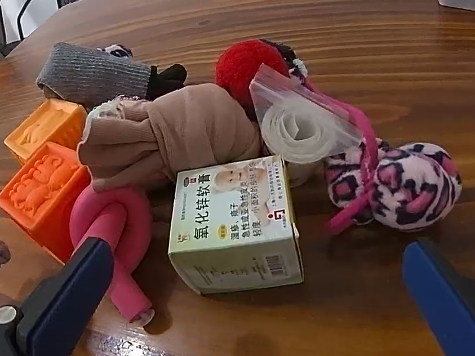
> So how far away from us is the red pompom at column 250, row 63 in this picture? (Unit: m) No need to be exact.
0.17 meters
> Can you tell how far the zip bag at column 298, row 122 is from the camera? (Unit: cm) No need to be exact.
16 centimeters
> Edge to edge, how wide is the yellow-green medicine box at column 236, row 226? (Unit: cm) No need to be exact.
5 centimeters
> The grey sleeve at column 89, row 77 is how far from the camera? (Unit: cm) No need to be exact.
23 centimeters
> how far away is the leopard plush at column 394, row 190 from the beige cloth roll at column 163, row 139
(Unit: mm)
100 millimeters
